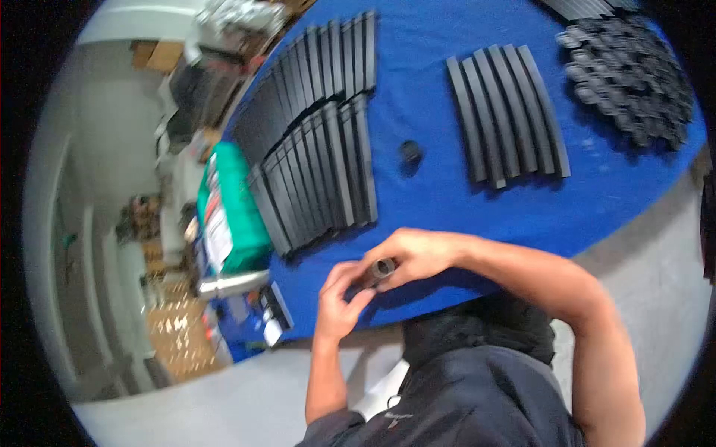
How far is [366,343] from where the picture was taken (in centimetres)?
112.2

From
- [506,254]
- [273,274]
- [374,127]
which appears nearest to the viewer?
[506,254]

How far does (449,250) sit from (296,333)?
567 mm

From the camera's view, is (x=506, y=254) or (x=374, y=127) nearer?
(x=506, y=254)

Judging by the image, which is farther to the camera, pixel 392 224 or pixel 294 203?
pixel 294 203

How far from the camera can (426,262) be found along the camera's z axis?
27.9 centimetres

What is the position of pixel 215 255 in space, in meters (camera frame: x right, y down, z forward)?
(-0.489, 0.090, 0.595)

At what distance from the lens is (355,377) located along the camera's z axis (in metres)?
0.735

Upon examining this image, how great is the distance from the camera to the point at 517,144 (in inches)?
10.11

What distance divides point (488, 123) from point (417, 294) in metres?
0.316

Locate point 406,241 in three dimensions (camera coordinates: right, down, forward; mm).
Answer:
(46, 19, 297)

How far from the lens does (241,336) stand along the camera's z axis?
3.638ft

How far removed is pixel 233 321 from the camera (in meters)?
1.059

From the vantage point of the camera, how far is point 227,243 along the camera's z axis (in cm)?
52.9

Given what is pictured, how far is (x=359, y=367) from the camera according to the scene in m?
0.816

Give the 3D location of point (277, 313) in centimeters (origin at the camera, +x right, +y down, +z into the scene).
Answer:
(-30.3, 28.0, 65.7)

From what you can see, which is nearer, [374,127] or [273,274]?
[374,127]

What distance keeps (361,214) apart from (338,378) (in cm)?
31.7

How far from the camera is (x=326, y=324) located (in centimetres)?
33.6

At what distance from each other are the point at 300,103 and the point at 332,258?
0.359 m

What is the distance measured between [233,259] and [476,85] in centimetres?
72.1

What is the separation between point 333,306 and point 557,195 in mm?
368

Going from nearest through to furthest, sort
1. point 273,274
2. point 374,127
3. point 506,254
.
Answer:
point 506,254, point 374,127, point 273,274
